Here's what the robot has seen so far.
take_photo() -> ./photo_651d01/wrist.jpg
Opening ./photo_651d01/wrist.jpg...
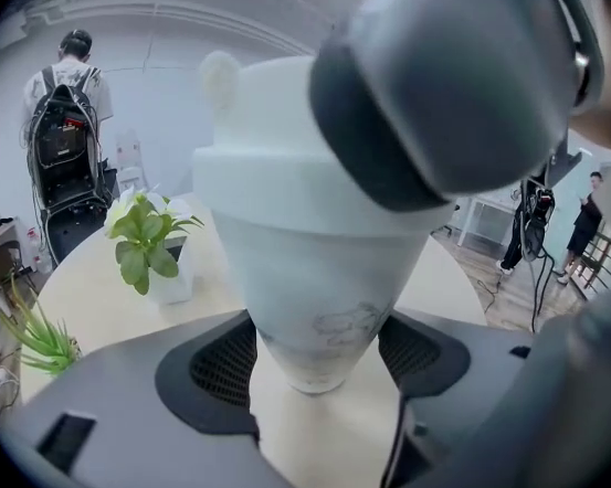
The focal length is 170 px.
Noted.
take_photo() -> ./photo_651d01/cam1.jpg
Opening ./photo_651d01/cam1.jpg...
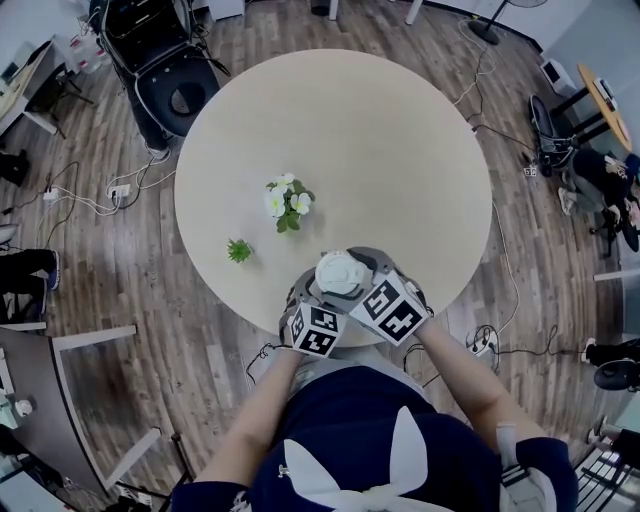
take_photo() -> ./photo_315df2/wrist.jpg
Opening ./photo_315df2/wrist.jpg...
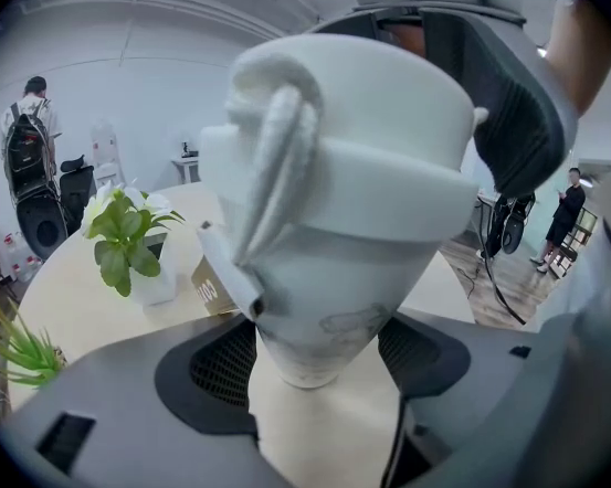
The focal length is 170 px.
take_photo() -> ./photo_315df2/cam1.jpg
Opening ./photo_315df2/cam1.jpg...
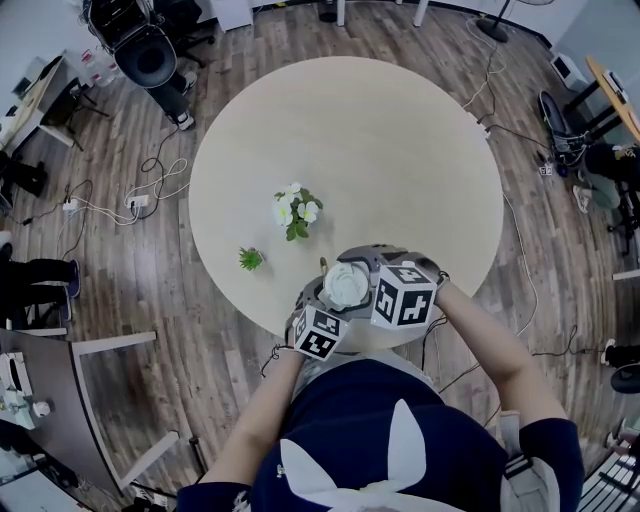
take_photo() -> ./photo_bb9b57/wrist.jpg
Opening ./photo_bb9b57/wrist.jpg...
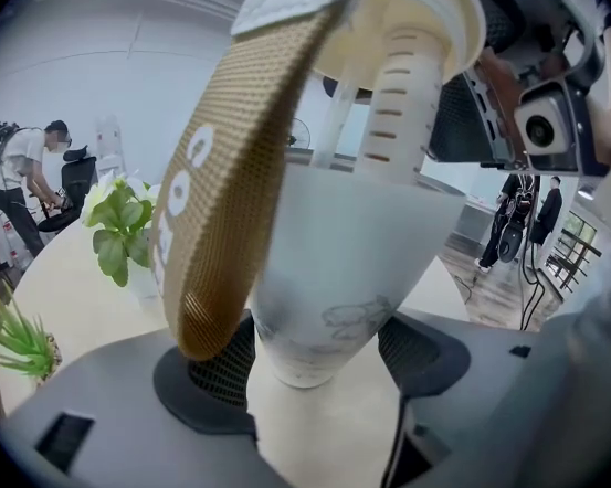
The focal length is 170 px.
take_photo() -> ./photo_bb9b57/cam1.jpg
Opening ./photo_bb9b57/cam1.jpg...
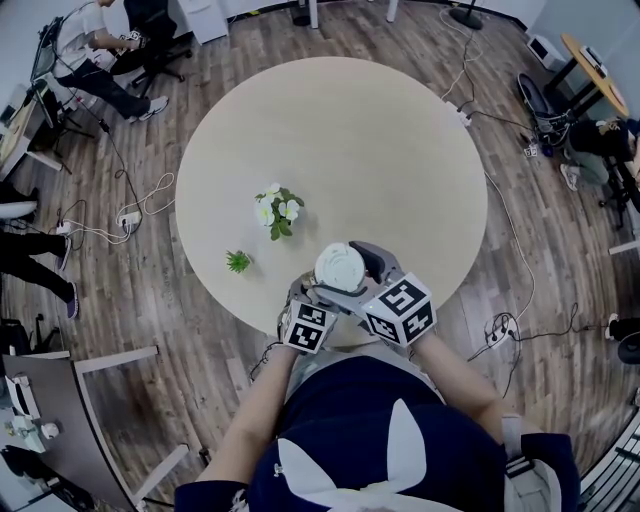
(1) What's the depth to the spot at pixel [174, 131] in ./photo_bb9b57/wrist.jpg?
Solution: Estimated at 61.6 inches.
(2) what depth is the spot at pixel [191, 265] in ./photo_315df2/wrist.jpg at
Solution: Depth: 9.3 inches.
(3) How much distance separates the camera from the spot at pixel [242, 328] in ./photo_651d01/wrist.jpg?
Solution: Depth: 2.7 inches.
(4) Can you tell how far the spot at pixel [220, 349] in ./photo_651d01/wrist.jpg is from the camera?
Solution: 2.1 inches, roughly.
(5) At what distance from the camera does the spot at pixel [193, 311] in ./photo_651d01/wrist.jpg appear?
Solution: It's about 7.2 inches away.
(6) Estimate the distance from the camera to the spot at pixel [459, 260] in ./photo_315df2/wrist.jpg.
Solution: Close to 65.9 inches.
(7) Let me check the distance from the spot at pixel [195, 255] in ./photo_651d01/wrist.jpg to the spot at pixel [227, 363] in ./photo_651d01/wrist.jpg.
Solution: About 11.0 inches.
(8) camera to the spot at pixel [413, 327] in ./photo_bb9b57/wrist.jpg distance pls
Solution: 2.2 inches from the camera.
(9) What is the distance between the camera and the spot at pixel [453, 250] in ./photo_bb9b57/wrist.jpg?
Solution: Maybe 81.1 inches.
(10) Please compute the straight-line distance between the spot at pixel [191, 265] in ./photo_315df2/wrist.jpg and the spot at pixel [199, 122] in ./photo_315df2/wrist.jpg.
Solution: My estimate is 102.2 inches.
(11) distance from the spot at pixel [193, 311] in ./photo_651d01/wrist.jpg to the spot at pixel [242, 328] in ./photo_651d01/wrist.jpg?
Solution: Just about 6.5 inches.
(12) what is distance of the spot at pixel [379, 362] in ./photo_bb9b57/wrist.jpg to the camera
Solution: Close to 5.5 inches.
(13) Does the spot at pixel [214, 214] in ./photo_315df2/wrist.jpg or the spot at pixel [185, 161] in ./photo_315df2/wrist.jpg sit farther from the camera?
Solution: The spot at pixel [185, 161] in ./photo_315df2/wrist.jpg, it's more distant.
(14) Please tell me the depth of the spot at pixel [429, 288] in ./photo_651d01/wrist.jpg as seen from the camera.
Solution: That's 8.9 inches.
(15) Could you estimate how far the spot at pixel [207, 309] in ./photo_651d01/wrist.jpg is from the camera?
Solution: Depth: 7.4 inches.
